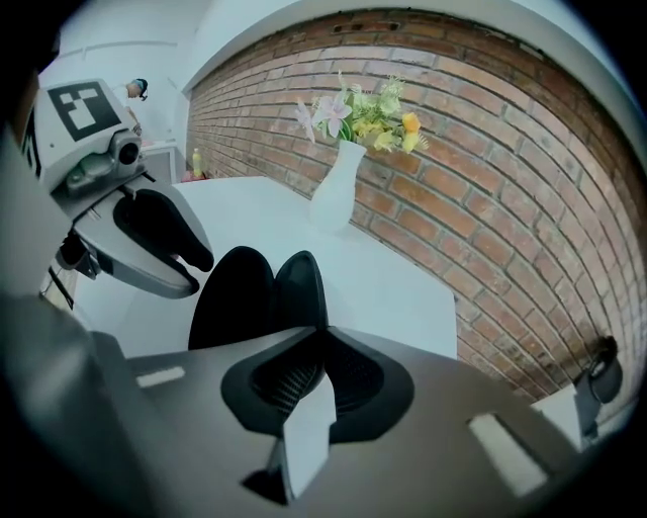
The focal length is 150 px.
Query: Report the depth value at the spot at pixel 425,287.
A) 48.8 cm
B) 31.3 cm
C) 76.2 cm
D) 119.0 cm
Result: B
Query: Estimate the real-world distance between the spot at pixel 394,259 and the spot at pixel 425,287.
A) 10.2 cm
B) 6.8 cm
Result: A
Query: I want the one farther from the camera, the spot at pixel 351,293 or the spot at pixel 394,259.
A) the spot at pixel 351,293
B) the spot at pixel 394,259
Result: B
